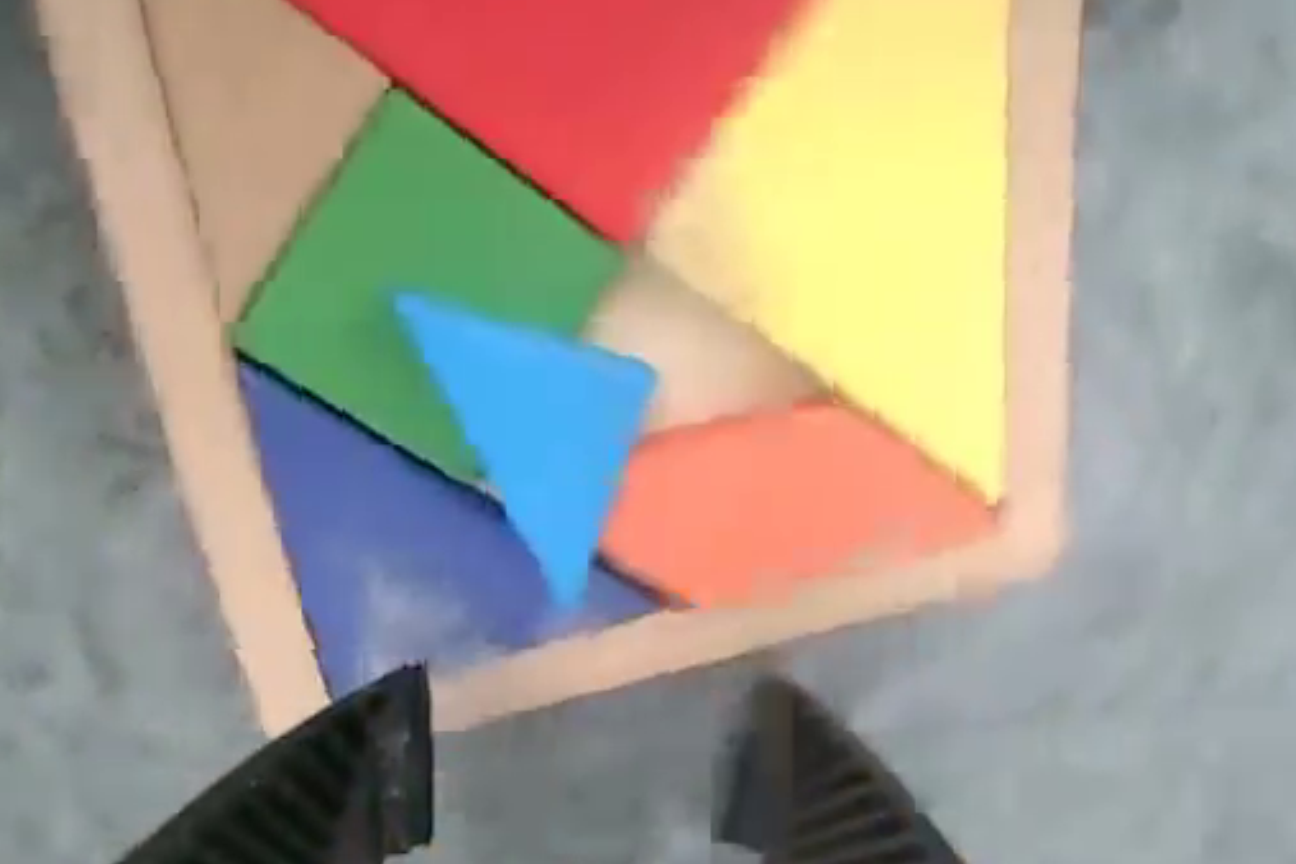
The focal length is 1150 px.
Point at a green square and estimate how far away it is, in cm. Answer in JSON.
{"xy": [394, 272], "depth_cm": 14.0}
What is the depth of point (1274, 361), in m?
0.180
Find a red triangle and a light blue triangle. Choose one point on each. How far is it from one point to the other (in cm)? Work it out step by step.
Red triangle: pixel (561, 14), depth: about 13.4 cm
Light blue triangle: pixel (535, 412), depth: about 14.1 cm
Offset in the image plane: about 4.5 cm
Depth offset = 14.1 - 13.4 = 0.7 cm
Distance = sqrt(offset in the image plane^2 + depth offset^2) = sqrt(4.5^2 + 0.7^2) = 4.6 cm
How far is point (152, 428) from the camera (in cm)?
14.9
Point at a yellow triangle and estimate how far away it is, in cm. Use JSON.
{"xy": [893, 246], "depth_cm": 15.4}
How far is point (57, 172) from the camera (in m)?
0.137
